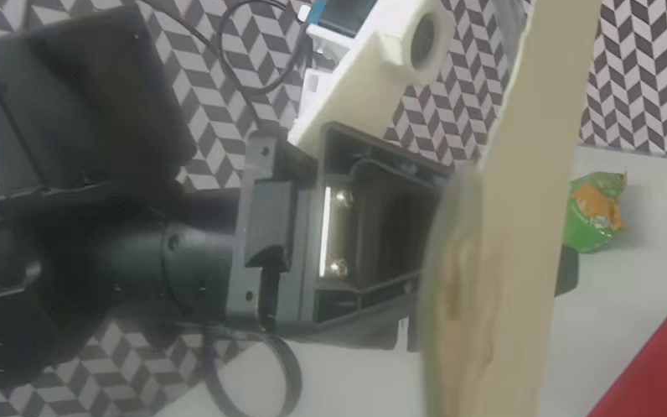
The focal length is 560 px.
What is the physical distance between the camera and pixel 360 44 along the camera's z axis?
22.4 centimetres

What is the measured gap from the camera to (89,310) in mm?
274

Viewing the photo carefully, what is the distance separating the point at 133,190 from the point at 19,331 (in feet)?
0.26

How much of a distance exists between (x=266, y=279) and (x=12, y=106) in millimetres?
127

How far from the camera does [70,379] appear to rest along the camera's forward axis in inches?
26.01

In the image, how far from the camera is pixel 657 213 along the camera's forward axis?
0.58m

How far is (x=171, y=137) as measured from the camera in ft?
0.84

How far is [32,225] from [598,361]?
0.41m

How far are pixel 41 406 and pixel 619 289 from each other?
2.034 ft

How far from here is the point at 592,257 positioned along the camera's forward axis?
1.858ft

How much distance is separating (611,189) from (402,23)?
0.46m

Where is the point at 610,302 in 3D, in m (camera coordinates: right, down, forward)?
(0.267, 0.084, 0.496)

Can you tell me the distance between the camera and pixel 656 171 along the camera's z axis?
647mm

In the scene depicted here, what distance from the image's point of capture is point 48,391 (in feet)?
2.14

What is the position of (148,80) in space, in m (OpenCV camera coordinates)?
(-0.072, -0.048, 0.248)

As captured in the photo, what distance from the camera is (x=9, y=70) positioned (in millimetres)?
237

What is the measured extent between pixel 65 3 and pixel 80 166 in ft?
1.40

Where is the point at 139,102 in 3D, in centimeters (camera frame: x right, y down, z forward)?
(-7.5, -3.9, 24.5)
